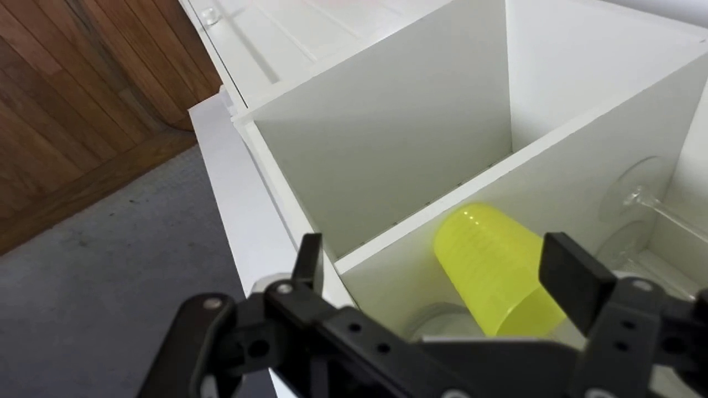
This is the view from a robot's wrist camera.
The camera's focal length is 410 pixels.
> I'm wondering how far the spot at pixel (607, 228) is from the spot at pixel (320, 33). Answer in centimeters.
44.2
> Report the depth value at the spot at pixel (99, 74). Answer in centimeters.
113.0
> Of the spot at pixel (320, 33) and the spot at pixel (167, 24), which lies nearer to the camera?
spot at pixel (320, 33)
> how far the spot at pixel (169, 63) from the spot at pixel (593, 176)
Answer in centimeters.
118.9
